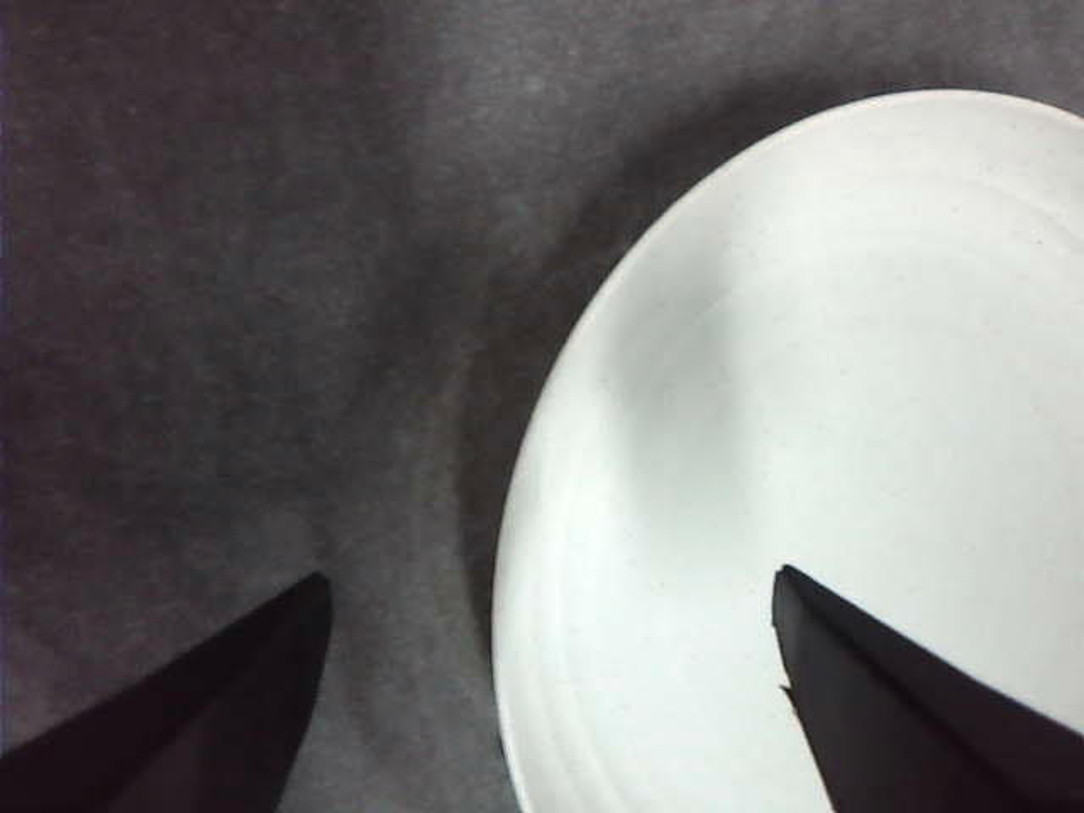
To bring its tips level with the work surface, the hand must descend 36 millimeters.
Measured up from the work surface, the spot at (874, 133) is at 22 millimeters.
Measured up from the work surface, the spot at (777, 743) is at 0 millimeters.
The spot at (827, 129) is 25 millimeters above the work surface.
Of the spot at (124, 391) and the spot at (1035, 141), the spot at (1035, 141) is higher.
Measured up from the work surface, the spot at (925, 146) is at 19 millimeters.
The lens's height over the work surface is 154 millimeters.
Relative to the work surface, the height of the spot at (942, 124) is 22 millimeters.
